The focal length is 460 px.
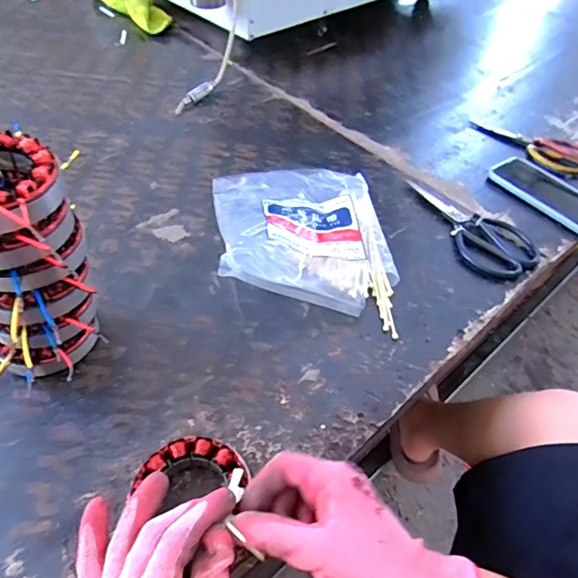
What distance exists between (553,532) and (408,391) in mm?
155

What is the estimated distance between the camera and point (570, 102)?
843 mm

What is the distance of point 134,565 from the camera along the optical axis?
27.9 cm

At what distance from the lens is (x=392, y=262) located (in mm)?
521

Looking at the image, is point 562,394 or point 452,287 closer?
point 562,394

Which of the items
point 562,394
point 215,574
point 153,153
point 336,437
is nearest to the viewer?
point 215,574

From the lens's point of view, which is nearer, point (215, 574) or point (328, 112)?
point (215, 574)

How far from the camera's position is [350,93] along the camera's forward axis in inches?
33.01

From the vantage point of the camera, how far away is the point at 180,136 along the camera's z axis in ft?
2.275

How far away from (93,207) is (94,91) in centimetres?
30.7

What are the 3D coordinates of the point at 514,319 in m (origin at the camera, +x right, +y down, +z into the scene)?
(0.504, 0.069, 1.022)

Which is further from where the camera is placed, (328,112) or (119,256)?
(328,112)

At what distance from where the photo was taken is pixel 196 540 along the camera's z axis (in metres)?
0.283

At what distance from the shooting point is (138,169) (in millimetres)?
631

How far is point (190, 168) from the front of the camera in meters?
0.647

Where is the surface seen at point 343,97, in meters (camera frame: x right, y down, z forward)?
(0.098, -0.343, 0.820)

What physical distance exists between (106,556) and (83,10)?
41.88 inches

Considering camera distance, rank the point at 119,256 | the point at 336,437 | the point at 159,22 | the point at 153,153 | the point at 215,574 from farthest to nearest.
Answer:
the point at 159,22
the point at 153,153
the point at 119,256
the point at 336,437
the point at 215,574

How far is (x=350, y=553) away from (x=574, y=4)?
1.543 meters

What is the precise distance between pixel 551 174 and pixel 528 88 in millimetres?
335

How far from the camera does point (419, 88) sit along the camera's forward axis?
860 millimetres

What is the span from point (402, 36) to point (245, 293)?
0.818 m

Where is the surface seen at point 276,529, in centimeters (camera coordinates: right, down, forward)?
(-0.8, 15.1, 29.1)
